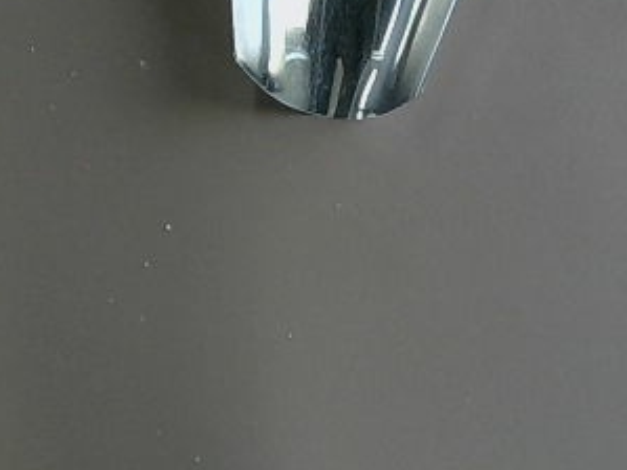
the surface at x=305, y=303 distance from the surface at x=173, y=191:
65 millimetres
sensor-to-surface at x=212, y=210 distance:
371 millimetres
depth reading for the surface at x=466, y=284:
362 millimetres
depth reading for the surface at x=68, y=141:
375 millimetres
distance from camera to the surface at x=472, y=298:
362 millimetres
